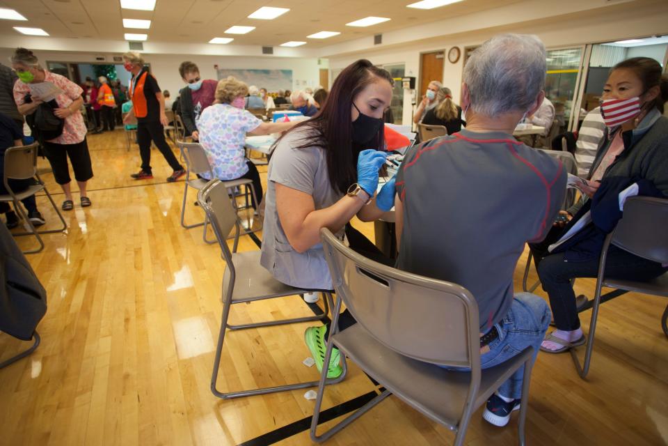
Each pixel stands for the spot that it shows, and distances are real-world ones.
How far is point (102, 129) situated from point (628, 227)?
13029mm

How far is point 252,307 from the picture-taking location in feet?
7.03

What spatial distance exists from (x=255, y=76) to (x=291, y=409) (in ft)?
49.9

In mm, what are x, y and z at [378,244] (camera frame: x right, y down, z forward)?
(287, 135, 2373)

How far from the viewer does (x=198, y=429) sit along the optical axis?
1358mm

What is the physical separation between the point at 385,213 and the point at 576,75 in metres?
7.29

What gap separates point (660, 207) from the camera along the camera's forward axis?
124 cm

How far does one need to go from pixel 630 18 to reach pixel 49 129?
26.2 ft

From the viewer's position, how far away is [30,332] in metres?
1.62

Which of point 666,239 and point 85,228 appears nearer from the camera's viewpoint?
point 666,239

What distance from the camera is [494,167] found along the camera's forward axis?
0.79 meters

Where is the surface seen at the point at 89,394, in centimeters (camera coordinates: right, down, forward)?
(-100, 70, 152)

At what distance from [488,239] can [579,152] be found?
2219 mm

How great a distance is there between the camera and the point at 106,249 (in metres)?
2.93

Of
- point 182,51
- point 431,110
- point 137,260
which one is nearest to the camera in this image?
point 137,260

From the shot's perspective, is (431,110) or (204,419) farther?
(431,110)

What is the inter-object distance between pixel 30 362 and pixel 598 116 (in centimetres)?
371

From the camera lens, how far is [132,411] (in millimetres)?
1434

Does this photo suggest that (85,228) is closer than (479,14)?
Yes

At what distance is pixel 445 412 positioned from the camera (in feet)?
2.81

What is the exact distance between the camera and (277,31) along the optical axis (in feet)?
34.1

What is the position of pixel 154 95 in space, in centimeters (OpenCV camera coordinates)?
(-226, -159, 466)

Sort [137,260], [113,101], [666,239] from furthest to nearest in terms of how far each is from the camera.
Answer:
[113,101]
[137,260]
[666,239]
